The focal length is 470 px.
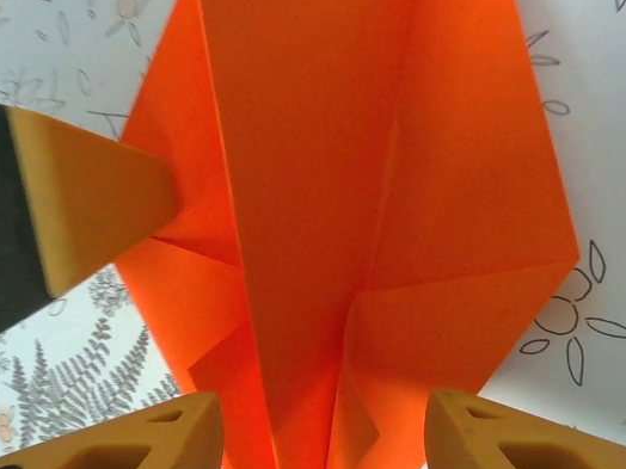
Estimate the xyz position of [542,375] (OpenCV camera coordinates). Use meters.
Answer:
(0.055, 0.034, 0.110)

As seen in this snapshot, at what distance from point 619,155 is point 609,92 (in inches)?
0.55

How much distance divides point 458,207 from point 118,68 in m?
0.133

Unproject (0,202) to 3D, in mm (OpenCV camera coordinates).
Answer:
(-56, -6, 84)

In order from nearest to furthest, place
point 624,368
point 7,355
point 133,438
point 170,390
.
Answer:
1. point 133,438
2. point 624,368
3. point 170,390
4. point 7,355

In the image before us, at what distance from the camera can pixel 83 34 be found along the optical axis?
0.592 ft

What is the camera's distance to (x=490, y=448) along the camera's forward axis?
6.8 cm

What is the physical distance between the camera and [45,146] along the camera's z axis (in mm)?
87

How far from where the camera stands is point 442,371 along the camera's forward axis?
10.8cm

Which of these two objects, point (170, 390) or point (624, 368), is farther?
point (170, 390)

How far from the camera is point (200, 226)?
4.73 inches

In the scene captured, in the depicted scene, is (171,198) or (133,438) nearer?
(133,438)

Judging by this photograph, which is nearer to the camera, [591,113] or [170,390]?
[591,113]

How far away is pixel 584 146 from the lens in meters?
0.104

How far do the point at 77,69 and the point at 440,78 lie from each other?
14.3cm

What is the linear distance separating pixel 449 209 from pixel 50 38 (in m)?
0.173

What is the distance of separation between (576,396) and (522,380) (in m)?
0.012

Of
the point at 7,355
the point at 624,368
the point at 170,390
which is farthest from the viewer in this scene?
the point at 7,355

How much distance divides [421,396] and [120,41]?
0.157 m

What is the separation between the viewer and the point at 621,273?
10.2 centimetres

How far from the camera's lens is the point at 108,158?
3.94 inches

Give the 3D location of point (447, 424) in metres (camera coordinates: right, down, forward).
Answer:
(0.023, 0.032, 0.079)

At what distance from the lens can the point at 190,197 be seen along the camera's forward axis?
12.1cm
